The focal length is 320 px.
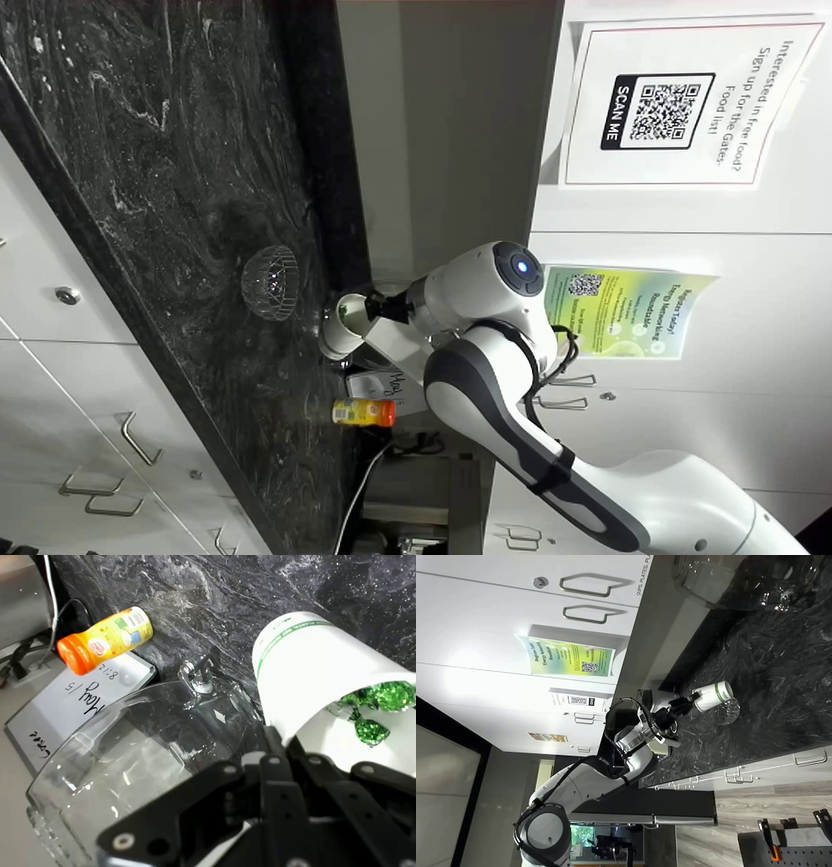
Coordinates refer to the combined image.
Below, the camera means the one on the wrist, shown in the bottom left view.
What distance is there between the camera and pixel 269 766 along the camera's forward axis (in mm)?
123

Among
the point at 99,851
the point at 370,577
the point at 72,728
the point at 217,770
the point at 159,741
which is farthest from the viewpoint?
the point at 72,728

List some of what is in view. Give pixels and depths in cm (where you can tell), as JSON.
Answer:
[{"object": "jar", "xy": [110, 772], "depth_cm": 44.2}, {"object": "bottle", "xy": [110, 639], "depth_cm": 60.2}, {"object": "whiteboard", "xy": [63, 707], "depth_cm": 80.0}, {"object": "white cable", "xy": [52, 593]}, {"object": "tap", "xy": [199, 681], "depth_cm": 49.4}, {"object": "cup", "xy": [318, 664]}]

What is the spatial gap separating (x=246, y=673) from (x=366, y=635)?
0.207 m

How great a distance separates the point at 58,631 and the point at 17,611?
12.0cm

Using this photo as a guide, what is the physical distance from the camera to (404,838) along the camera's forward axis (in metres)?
0.076

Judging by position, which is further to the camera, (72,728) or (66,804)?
(72,728)

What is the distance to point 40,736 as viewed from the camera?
30.88 inches

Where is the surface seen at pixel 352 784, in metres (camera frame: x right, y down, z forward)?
(0.047, 0.024, 0.103)

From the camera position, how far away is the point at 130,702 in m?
0.479

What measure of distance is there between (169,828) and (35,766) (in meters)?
0.776

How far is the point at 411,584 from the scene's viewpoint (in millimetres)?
255

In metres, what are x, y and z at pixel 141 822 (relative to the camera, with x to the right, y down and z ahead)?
(-0.019, 0.032, 0.093)

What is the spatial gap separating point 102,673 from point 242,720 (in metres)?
0.444

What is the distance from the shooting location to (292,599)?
0.351 m

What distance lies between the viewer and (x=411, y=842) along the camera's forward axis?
74 millimetres

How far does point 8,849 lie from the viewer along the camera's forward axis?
2.119 feet

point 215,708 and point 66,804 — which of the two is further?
point 215,708
